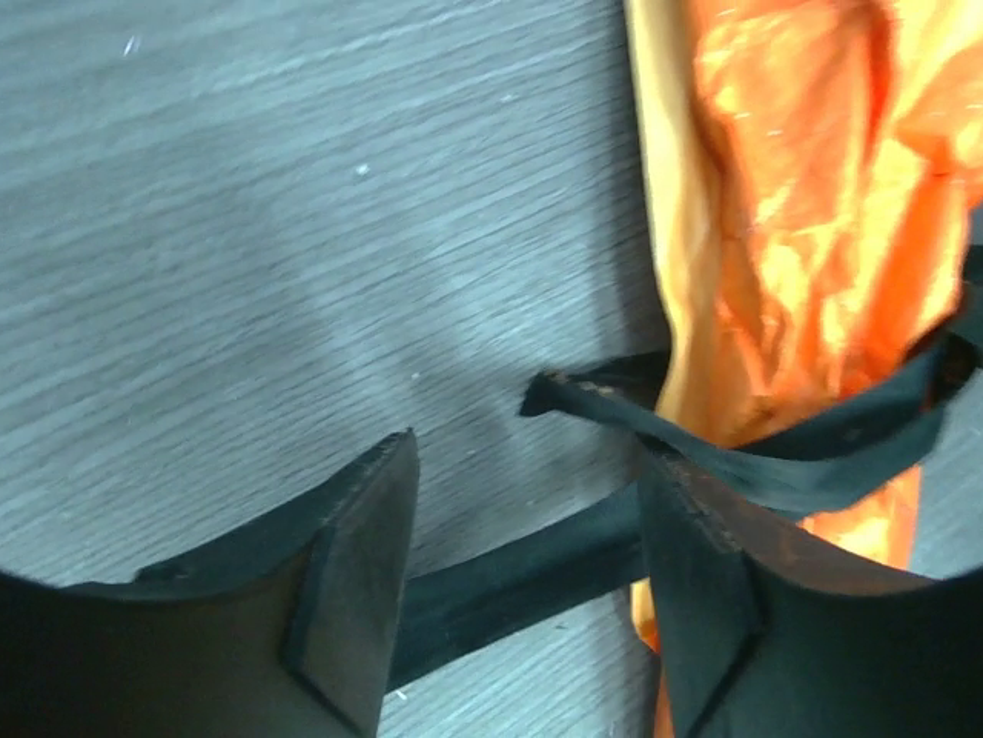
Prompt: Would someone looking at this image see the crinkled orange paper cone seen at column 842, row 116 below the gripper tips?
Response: No.

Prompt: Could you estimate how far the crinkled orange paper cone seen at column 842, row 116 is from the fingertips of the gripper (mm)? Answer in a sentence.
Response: Distance from the claw tips to the crinkled orange paper cone seen at column 842, row 116 is estimated at 107 mm.

